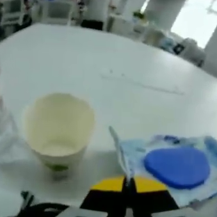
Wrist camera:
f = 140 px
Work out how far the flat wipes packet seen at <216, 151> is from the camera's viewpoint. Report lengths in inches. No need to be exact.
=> 7 in.
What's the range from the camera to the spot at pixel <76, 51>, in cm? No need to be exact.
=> 43 cm.
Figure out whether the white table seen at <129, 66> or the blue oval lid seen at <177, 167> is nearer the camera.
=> The blue oval lid.
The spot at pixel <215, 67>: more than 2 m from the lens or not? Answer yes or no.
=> No.
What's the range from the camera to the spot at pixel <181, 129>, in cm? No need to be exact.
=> 27 cm.
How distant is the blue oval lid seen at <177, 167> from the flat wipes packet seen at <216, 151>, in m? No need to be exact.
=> 0.10 m.
